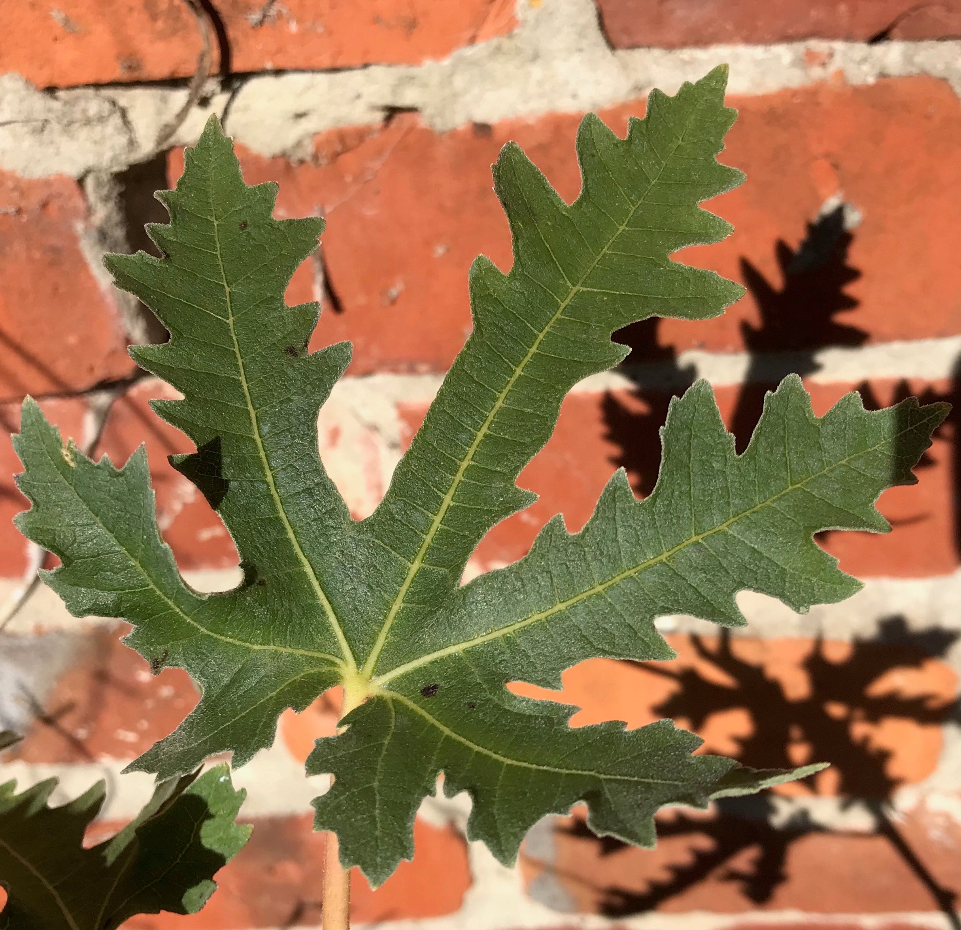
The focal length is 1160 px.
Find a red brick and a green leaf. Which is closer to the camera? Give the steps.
Red brick: pixel (788, 705), depth ≈ 43.1 cm
Green leaf: pixel (454, 499), depth ≈ 29.8 cm
Depths: 29.8 < 43.1
Closer: green leaf
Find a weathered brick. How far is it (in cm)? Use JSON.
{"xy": [105, 703], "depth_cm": 44.3}
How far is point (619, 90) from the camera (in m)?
0.365
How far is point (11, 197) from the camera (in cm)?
36.7
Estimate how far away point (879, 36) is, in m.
0.360
